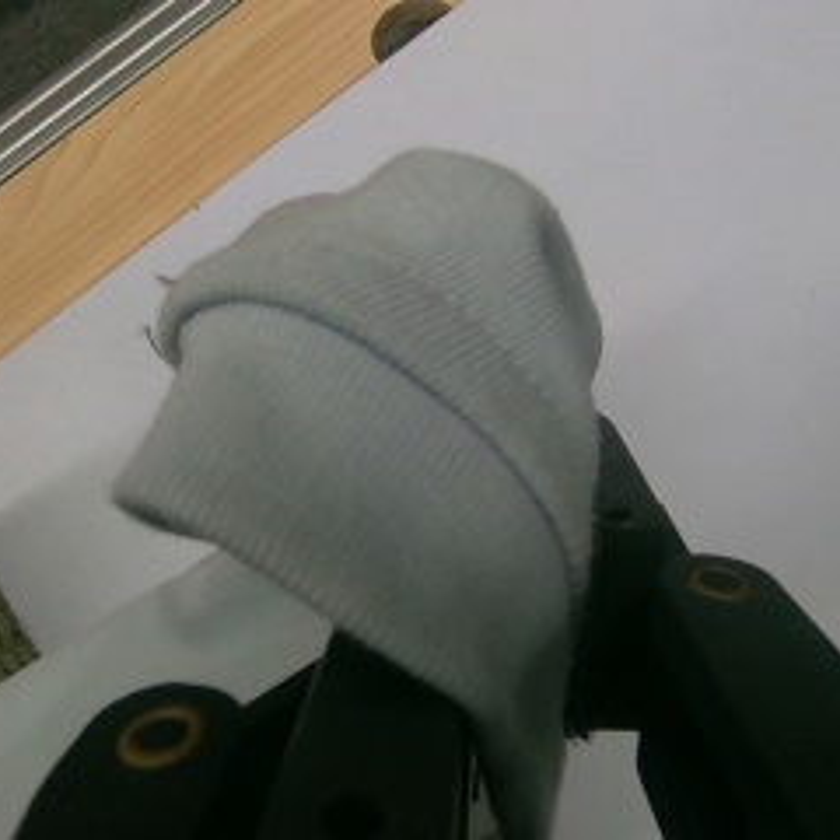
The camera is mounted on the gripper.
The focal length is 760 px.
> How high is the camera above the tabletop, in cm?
32.4
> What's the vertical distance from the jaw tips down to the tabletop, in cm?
21.1
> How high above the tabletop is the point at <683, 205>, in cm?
0.0
